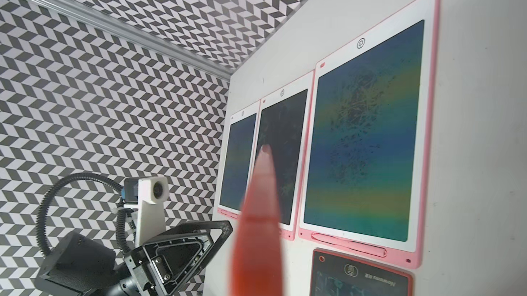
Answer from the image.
The tablet at pixel 366,167, length end to end? [centimeters]
=> 26.0
Estimate depth: the tablet at pixel 366,167. [centimeters]
=> 27.9
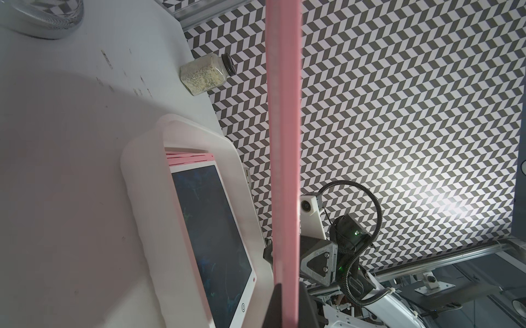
The small spice jar, length end to end? [centimeters]
=> 12.2
Estimate depth: the small spice jar. [centimeters]
=> 40.3
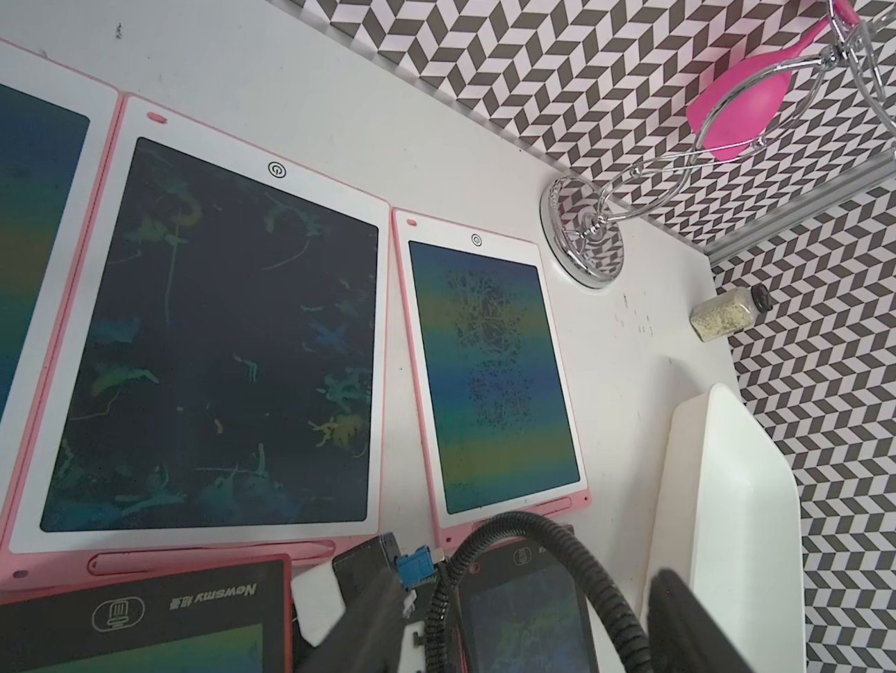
The pink tablet at pixel 208,436, length end to end? [centimeters]
=> 28.5
Estimate depth: the writing tablet at pixel 162,651. [centimeters]
=> 24.4
